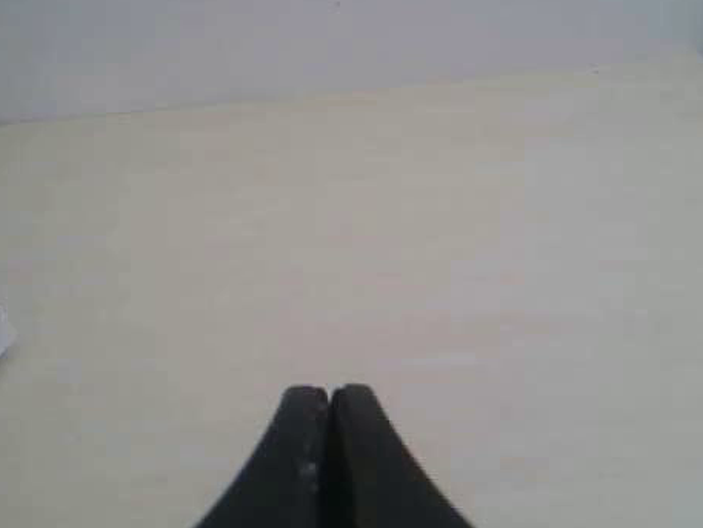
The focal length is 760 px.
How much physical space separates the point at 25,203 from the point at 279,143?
0.634 ft

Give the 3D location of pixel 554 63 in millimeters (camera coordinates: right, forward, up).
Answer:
(185, 694, 183)

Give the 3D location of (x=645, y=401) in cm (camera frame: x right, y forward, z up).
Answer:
(13.8, 36.7, -6.4)

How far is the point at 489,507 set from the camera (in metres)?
0.320

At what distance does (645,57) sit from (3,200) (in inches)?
22.25

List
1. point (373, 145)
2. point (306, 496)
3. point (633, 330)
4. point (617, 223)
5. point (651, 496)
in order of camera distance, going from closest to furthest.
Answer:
point (306, 496), point (651, 496), point (633, 330), point (617, 223), point (373, 145)

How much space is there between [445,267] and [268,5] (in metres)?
0.301

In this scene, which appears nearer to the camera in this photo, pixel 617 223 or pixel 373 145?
pixel 617 223

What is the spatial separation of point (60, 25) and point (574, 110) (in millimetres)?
429

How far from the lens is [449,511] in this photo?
8.4cm

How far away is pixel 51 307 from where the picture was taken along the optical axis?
0.435 meters

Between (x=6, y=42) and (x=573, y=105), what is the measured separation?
47.2 cm

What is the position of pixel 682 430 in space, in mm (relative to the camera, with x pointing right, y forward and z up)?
(148, 353, -74)

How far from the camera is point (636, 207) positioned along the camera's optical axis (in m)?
0.505

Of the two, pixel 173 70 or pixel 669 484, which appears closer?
pixel 669 484

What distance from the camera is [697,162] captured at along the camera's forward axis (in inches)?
21.79

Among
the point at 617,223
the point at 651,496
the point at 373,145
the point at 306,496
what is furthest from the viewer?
the point at 373,145

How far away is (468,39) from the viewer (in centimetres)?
66.7

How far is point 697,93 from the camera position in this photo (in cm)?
64.9

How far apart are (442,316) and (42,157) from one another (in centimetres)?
35.4

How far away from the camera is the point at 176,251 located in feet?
1.568

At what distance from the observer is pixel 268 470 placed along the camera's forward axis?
3.55 inches

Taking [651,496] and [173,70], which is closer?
[651,496]
